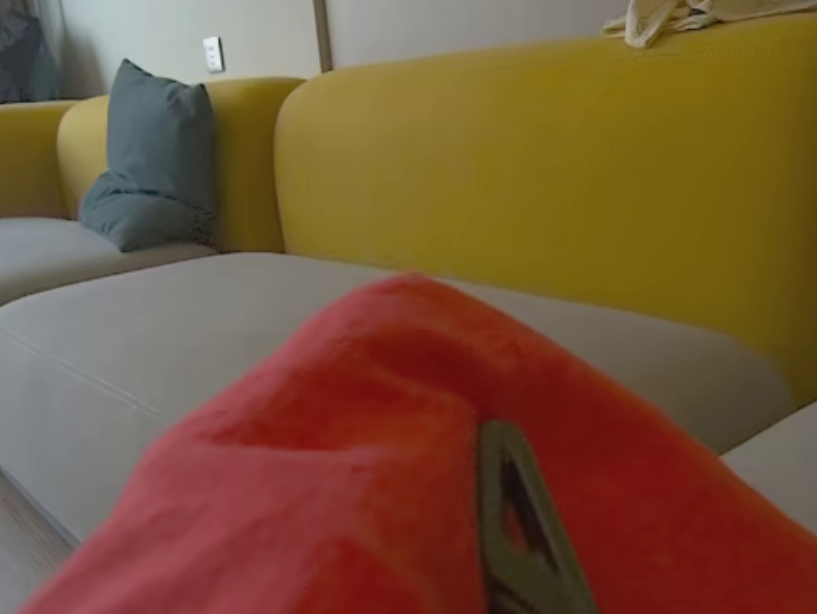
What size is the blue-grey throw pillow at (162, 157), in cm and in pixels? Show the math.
Real size ≈ 31.5 cm
Endpoints: (139, 249), (181, 85)
Apparent size = √((181 - 139)² + (249 - 85)²) = 169 px
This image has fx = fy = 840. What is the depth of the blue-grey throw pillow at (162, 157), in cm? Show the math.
Distance = focal length × real size / apparent size = 840 × 31.5 / 169 = 156.6 cm
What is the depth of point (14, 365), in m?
1.064
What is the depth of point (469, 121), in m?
1.142
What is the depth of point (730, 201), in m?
0.860
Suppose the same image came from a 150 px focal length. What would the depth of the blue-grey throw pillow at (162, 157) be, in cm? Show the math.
Distance = focal length × real size / apparent size = 150 × 31.5 / 169 = 28.0 cm
